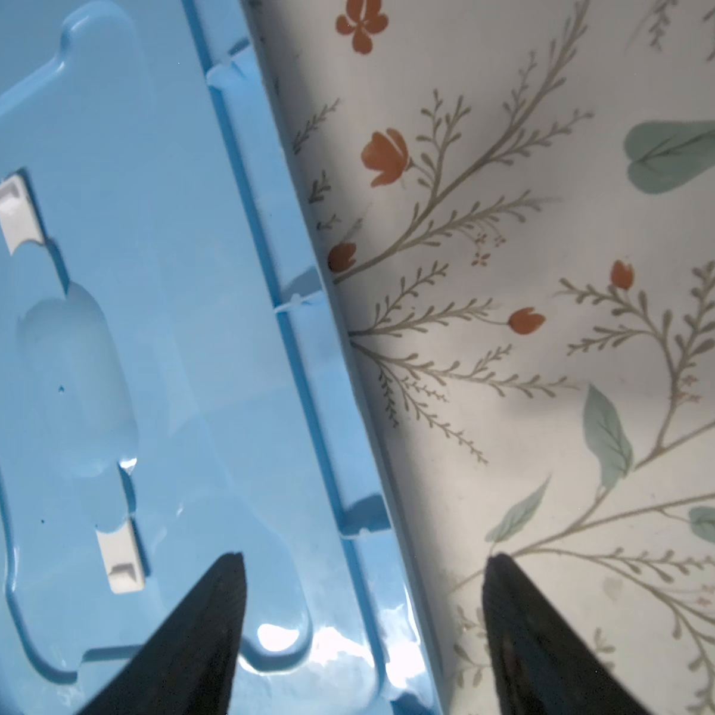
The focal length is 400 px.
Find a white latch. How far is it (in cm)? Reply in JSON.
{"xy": [118, 544], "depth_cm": 16.8}
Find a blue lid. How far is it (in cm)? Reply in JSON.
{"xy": [94, 381], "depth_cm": 16.3}
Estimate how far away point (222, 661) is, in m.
0.080
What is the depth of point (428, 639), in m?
0.136
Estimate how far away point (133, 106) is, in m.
0.146
